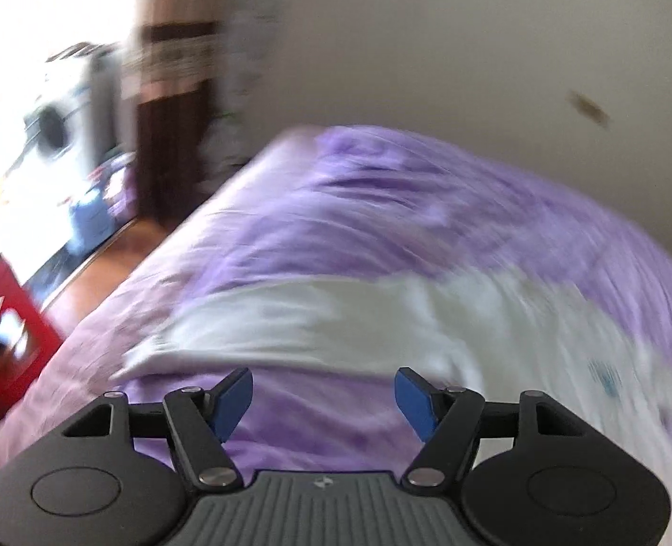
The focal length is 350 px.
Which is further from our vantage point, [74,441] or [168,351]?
[168,351]

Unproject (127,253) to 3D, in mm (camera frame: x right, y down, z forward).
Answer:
(-890, -94, 1329)

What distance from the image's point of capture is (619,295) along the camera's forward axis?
2.250 feet

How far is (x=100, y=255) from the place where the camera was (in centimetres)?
127.7

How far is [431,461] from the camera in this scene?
0.209ft

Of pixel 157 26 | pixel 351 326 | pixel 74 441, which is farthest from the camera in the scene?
pixel 157 26

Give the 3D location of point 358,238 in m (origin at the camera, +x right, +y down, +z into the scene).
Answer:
(0.036, -0.055, 0.562)

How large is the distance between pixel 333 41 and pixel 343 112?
0.433m

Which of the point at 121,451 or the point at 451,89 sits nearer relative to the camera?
the point at 121,451

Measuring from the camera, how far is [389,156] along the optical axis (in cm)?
88.2

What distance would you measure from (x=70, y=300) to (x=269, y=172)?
2.940ft

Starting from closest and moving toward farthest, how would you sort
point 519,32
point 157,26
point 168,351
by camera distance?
point 168,351 → point 157,26 → point 519,32

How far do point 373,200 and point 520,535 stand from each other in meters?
0.682

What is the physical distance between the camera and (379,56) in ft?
5.485

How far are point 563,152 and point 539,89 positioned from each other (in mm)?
404

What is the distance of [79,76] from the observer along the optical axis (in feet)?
3.896

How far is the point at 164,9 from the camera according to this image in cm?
98.1

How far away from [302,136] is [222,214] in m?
0.573

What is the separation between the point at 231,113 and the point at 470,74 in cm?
135.1

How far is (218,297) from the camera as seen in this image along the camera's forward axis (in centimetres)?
43.1

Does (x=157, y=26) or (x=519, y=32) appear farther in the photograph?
(x=519, y=32)

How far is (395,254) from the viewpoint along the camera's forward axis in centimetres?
57.8

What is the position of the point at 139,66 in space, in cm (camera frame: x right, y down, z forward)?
(-76.5, -83.3, 106.5)
